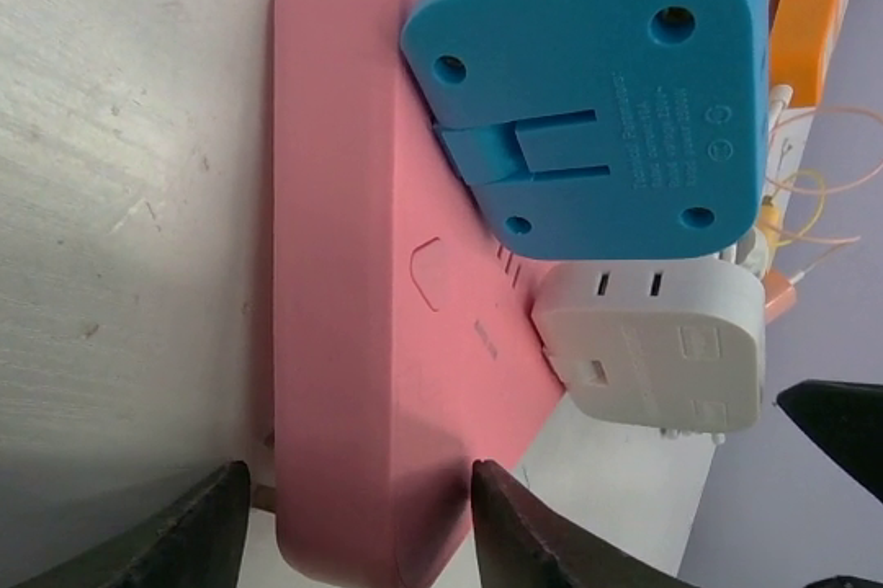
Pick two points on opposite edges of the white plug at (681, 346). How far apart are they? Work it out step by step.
Physical span ≈ 5.7 cm
Edges: (545, 352), (763, 343)
Span in pixels = √((763 - 545)² + (352 - 343)²) = 218 px
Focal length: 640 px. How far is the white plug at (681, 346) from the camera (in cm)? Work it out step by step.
Distance = focal length · physical span / span in pixels = 640 · 5.7 / 218 = 16.7 cm
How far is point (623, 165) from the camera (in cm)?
11.3
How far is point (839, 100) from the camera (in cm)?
67.6
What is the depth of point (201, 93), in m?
0.124
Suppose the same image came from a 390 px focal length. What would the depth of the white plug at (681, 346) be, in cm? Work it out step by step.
Distance = focal length · physical span / span in pixels = 390 · 5.7 / 218 = 10.2 cm
